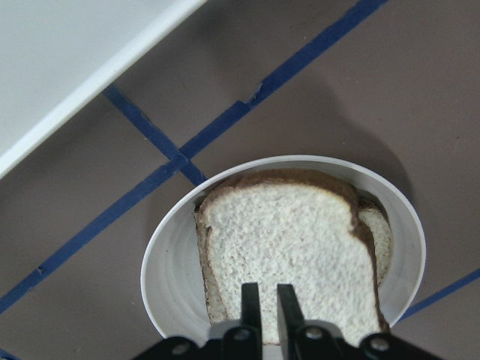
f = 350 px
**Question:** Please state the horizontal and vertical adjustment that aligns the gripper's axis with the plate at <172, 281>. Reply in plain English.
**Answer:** In the tool frame, pointing the fingers straight at the plate at <172, 281> calls for a shift of 6.1 cm left and 2.5 cm down.

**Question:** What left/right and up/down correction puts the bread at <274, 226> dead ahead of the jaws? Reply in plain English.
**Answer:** The gripper is lined up with the bread at <274, 226> once it moves 0.7 cm right and 2.5 cm up.

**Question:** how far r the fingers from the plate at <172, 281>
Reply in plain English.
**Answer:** The separation between the fingertips and the plate at <172, 281> measures 11.0 cm.

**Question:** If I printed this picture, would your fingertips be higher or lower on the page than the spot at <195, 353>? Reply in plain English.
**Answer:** The fingertips are higher in the picture.

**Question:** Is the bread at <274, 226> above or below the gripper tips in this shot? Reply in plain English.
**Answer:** In the shot, the bread at <274, 226> is above the gripper tips.

